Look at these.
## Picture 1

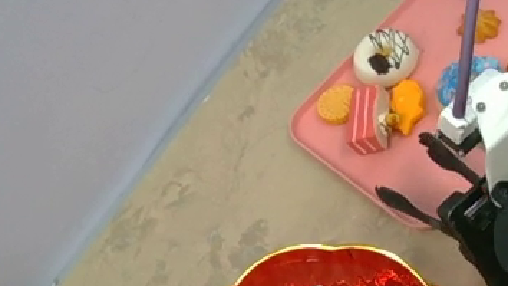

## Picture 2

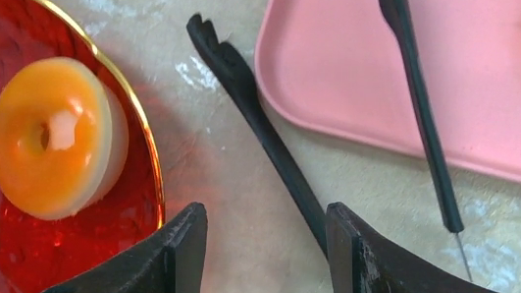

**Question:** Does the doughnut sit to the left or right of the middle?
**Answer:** left

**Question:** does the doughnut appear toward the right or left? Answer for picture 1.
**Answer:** right

